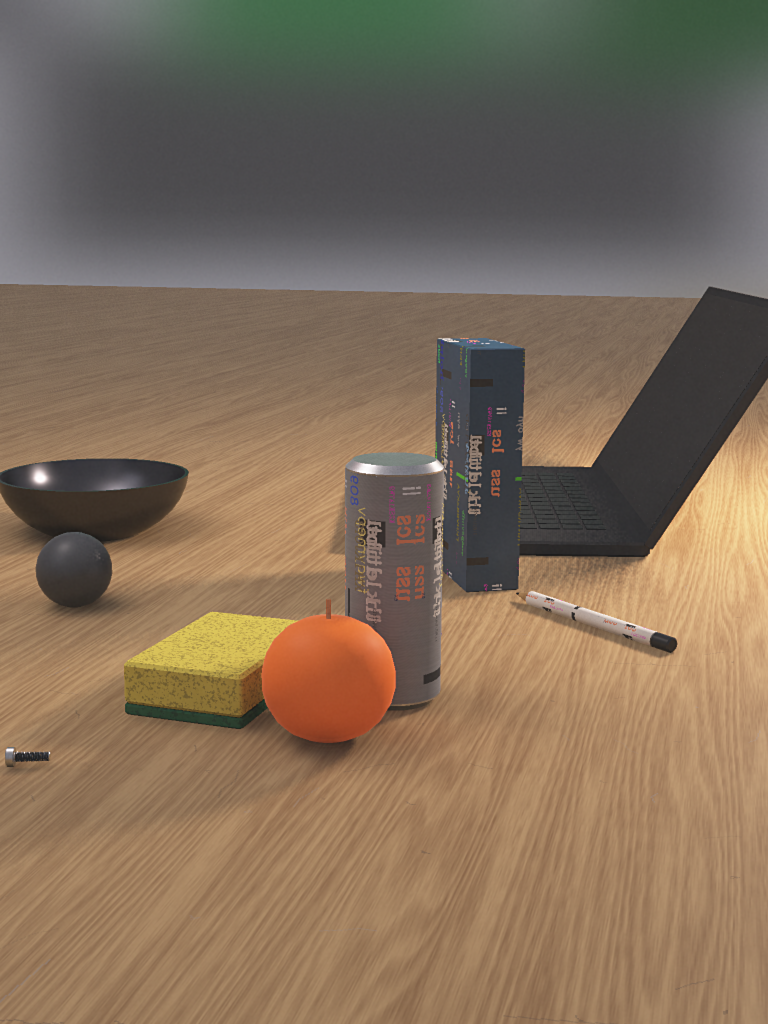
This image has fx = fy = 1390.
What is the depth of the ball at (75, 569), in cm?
90.8
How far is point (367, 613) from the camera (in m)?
0.739
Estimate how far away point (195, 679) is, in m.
0.722
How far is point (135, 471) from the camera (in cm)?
123.4
